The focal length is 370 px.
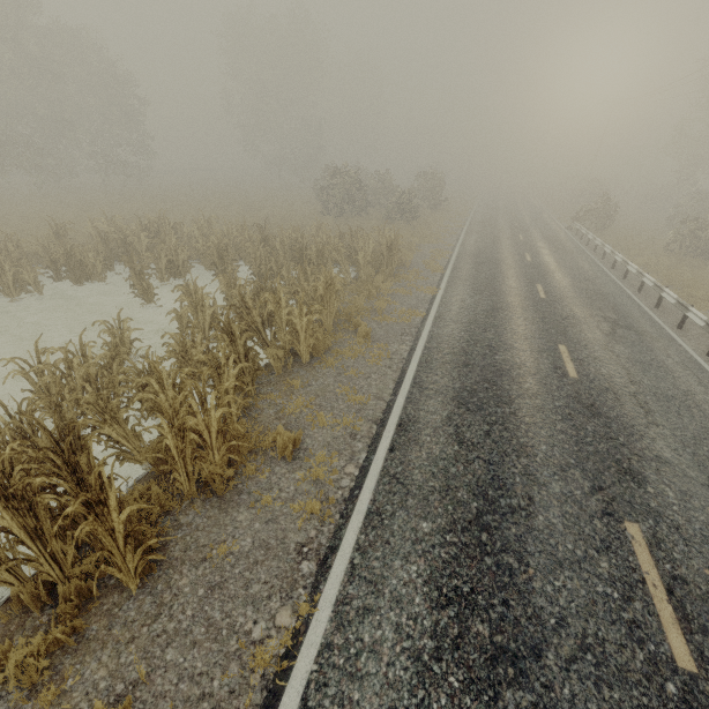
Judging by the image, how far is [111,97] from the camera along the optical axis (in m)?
30.4

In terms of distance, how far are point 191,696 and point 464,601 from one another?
2912 millimetres

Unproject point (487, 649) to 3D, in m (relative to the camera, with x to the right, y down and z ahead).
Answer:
(1.36, 3.00, 3.76)

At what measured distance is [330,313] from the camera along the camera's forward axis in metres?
10.7

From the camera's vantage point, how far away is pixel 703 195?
1101 inches

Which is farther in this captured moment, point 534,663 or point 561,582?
point 561,582

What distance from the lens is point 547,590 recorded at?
4286mm

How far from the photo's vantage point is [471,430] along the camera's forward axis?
268 inches

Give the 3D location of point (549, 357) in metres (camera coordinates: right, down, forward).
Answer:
(4.96, 0.08, 9.40)

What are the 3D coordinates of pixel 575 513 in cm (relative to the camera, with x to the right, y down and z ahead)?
(315, 226, 525)

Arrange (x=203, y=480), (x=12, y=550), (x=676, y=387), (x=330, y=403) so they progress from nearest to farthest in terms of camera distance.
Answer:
1. (x=12, y=550)
2. (x=203, y=480)
3. (x=330, y=403)
4. (x=676, y=387)

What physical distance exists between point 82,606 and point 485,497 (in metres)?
5.20

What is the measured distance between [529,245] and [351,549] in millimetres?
21888

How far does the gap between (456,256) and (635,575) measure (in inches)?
644

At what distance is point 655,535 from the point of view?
4996 millimetres

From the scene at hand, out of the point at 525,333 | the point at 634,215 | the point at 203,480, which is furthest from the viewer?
the point at 634,215

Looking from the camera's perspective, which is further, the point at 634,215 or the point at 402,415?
the point at 634,215

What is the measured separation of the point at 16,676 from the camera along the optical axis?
3388 mm

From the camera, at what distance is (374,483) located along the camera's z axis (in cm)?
568

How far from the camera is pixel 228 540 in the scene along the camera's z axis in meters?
4.91

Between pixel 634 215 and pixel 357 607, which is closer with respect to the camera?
pixel 357 607
